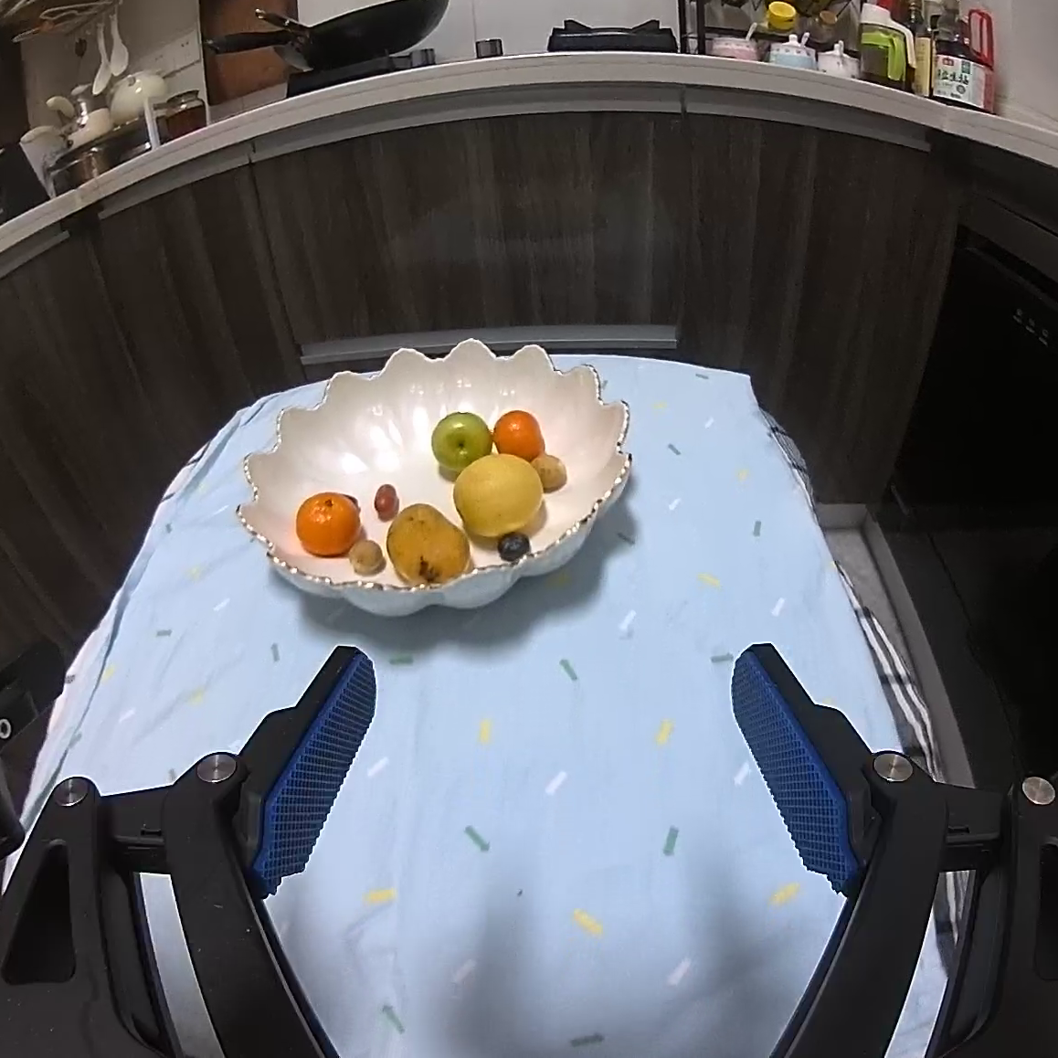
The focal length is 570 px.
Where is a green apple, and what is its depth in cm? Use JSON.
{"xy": [462, 440], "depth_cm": 42.4}
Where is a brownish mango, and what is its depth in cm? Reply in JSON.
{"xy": [428, 556], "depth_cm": 33.9}
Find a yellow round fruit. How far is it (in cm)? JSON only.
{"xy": [497, 497], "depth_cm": 36.9}
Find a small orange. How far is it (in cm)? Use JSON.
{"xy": [519, 435], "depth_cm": 42.7}
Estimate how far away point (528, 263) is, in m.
0.72
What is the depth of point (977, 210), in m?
0.51
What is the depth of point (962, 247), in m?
0.56
